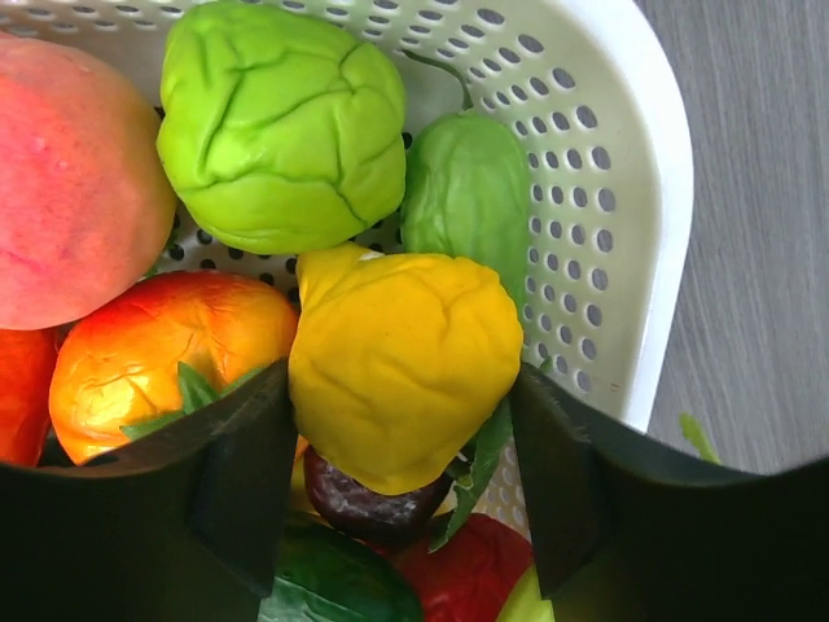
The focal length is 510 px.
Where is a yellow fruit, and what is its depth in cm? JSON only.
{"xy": [395, 350], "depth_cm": 11.7}
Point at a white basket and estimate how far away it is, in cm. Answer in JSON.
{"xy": [609, 195], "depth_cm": 13.8}
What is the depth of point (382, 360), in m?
0.117
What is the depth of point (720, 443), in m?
0.276
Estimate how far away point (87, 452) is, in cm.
13.9
